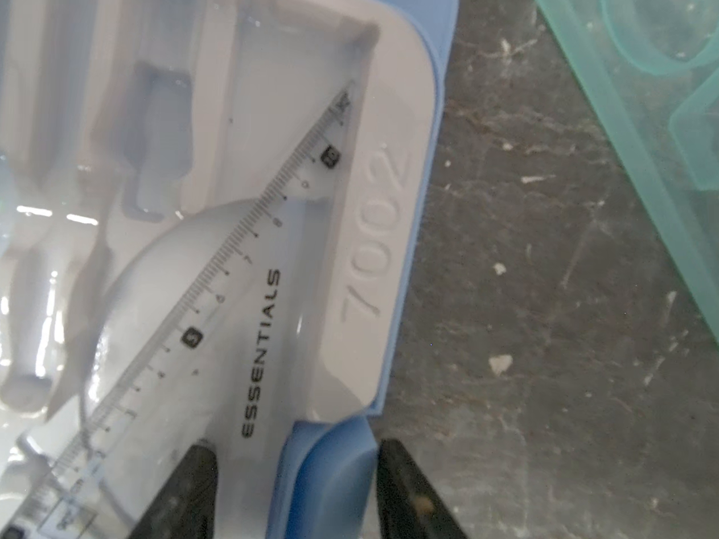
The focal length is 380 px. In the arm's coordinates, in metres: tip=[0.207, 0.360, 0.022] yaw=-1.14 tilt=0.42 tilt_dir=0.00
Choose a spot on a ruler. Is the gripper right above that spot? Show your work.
Ruler: at (68, 529)
Spot straight below the gripper: (306, 455)
Gap right in the picture ~ -0.053 m
Gap up in the picture ~ -0.008 m
Picture right, in the arm's axes = (cos(yaw), sin(yaw)) = (cos(-1.14), sin(-1.14)) = (0.418, -0.909)
Picture up, in the arm's axes = (-sin(yaw), cos(yaw)) = (0.909, 0.418)
Move = gap right * picture right + gap up * picture up = -0.053 * (0.418, -0.909) + (-0.008) * (0.909, 0.418) = (-0.029, 0.045) m
Target = tip + move = (0.207, 0.360) + (-0.029, 0.045) = (0.178, 0.405) m
Distance to move = sqrt((-0.029)**2 + 0.045**2) = 0.054 m
Lined up (within 0.02 m)? 0.054 >= 0.02, so no
